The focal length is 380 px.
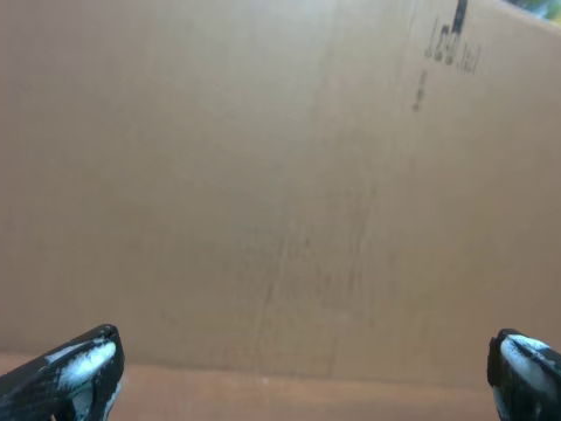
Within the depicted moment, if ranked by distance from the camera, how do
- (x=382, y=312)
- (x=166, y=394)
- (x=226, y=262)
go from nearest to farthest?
(x=166, y=394) → (x=226, y=262) → (x=382, y=312)

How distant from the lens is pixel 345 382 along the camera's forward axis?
67.3 cm

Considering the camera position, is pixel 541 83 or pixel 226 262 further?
pixel 541 83

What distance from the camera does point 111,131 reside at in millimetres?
570

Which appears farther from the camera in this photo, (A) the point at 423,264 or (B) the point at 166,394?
(A) the point at 423,264

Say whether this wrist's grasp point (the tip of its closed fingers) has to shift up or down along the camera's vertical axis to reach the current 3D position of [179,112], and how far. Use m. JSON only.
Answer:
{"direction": "up", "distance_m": 0.182}

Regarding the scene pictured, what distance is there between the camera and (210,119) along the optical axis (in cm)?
59.7

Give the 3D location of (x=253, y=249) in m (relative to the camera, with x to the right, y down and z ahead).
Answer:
(-0.044, 0.065, 0.634)

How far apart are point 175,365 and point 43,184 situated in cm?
33.9

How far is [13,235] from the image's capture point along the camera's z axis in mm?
558

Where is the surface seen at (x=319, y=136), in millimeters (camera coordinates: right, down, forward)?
(67, -125, 638)

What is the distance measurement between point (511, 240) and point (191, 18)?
72.3 centimetres

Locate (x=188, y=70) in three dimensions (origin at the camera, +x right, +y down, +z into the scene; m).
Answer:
(-0.137, -0.211, 0.583)

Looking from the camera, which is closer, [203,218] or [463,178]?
[203,218]

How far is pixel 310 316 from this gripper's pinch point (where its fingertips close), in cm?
59.6

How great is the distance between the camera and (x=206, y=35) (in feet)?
1.91

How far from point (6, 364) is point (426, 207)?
703 mm

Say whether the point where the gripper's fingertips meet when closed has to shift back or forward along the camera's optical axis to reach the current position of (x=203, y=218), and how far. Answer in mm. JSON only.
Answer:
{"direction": "forward", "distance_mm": 516}

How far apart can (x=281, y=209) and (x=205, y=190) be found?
0.415 ft

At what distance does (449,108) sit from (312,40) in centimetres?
28.4

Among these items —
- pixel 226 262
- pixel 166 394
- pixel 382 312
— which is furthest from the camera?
pixel 382 312

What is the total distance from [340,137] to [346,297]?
0.28 metres

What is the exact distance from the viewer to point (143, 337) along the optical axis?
61.1 cm

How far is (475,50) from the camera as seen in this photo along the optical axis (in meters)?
0.68

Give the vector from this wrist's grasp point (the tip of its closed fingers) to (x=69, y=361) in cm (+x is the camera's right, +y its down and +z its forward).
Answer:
(-4.8, -0.4, -1.7)

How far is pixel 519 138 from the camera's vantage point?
726 mm

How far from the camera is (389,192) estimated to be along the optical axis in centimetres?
67.7
